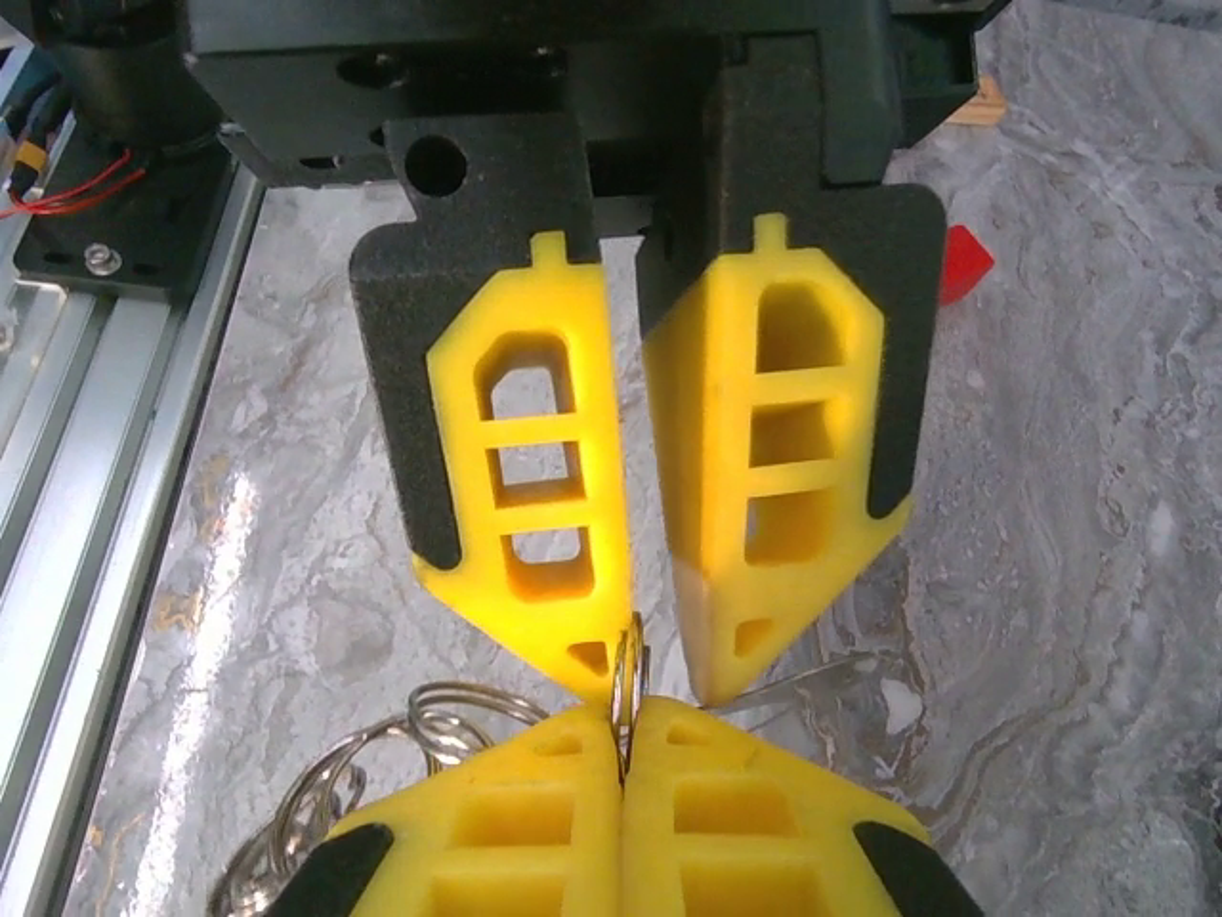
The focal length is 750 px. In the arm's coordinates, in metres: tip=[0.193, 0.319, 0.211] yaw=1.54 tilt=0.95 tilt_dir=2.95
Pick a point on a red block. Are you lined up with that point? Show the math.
Red block: at (965, 266)
Where the gripper would land if lowered straight down: (503, 814)
Error right in the picture ≈ 0.217 m
Error up in the picture ≈ 0.251 m
Picture right, in the arm's axes = (cos(yaw), sin(yaw)) = (cos(1.54), sin(1.54)) = (0.031, 1.000)
Picture up, in the arm's axes = (-sin(yaw), cos(yaw)) = (-1.000, 0.031)
Move = error right × picture right + error up × picture up = 0.217 × (0.031, 1.000) + 0.251 × (-1.000, 0.031) = (-0.244, 0.225) m
Goal = tip + move = (0.193, 0.319) + (-0.244, 0.225) = (-0.051, 0.544) m
Distance to move = √((-0.244)² + 0.225²) = 0.332 m
Lined up (within 0.02 m)? 0.332 ≥ 0.02, so no
